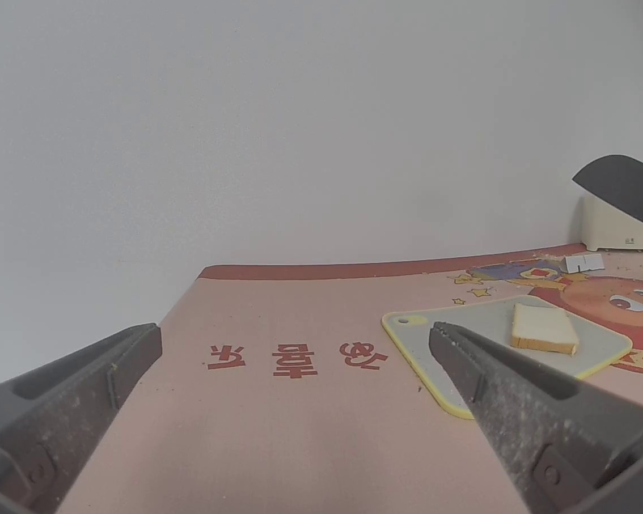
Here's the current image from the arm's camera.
Need depth of the point at <344, 202> from the camera.
About 25.1in.

Is distance camera to the point at <275, 191> smaller than 13in?
No.

Depth reading at the point at <157, 24>?
About 18.5in.

What's the distance to the point at <174, 137> from the camera position?
About 21.6in.

